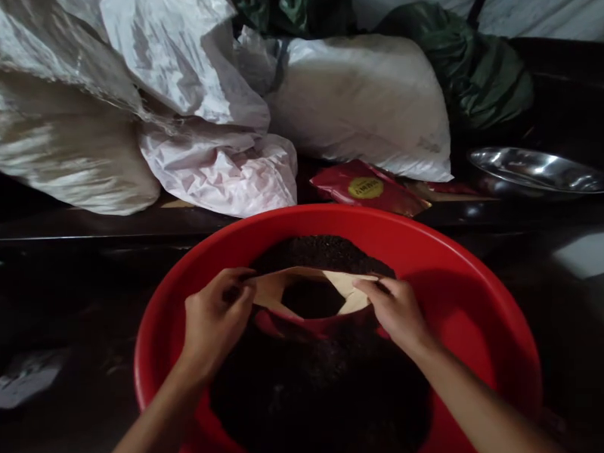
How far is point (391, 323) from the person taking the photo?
282 mm

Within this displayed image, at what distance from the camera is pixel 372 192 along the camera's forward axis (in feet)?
2.270

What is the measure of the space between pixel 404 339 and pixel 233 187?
57.5 cm

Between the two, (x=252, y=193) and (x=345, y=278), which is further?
(x=252, y=193)

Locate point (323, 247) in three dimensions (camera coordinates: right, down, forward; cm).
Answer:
(5.9, 7.6, 65.5)

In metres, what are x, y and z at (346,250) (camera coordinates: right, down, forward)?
(0.130, 0.092, 0.674)

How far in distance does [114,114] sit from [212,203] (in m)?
0.339

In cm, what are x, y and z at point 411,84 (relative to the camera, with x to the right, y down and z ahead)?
(34.2, -58.4, 73.1)

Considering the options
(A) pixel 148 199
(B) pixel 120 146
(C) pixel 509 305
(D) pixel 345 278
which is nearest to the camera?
(D) pixel 345 278

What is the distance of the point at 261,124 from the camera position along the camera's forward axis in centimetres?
65.1

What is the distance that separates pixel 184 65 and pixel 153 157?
325 millimetres

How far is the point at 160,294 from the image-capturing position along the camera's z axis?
43.1cm

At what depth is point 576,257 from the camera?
1029 millimetres

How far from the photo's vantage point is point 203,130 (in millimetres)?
651

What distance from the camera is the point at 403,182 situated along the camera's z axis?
859 mm

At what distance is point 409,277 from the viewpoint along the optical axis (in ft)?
2.193

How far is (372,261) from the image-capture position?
27.01 inches

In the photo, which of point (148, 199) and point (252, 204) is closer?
point (252, 204)

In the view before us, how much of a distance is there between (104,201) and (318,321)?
0.726 meters

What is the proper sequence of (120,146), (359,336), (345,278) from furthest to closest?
1. (120,146)
2. (359,336)
3. (345,278)

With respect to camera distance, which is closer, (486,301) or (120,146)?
(486,301)

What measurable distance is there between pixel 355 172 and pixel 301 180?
1.025 feet

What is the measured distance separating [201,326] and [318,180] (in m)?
0.596
